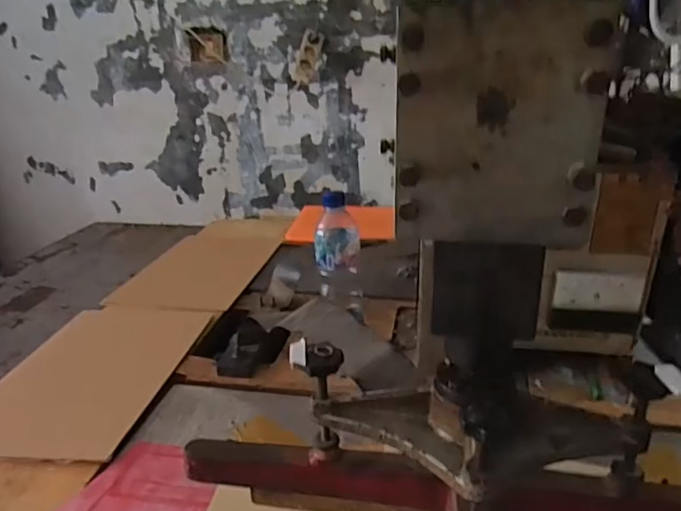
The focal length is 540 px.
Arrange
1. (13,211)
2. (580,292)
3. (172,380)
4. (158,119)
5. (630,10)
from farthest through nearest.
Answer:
(13,211) > (158,119) > (630,10) > (172,380) > (580,292)

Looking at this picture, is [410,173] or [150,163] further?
[150,163]

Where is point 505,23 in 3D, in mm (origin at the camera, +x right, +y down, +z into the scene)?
(88, -124, 290)

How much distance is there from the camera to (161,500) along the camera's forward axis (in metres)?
0.548

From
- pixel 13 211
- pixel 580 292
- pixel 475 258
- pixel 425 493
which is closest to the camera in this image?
pixel 475 258

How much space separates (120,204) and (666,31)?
187.6 cm

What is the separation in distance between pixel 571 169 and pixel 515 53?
0.239 feet

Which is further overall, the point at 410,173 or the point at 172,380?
the point at 172,380

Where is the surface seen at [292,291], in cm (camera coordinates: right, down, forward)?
(-7.8, 5.8, 89.0)

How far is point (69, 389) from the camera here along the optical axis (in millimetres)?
795

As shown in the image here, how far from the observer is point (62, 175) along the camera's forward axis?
2.116 meters

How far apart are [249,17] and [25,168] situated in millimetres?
1111

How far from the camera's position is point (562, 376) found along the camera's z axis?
721 millimetres

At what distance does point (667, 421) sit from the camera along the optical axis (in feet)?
2.131

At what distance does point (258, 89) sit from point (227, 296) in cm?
98.3

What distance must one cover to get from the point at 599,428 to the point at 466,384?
109mm

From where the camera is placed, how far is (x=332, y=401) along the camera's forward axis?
0.437 meters

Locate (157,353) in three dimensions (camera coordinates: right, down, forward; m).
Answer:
(-0.311, 0.167, 0.922)

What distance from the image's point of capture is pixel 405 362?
1.699 feet

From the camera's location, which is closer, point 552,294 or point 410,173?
point 410,173

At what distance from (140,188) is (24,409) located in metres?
1.429

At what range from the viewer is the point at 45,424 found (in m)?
0.741

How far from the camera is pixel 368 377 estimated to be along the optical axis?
0.502m
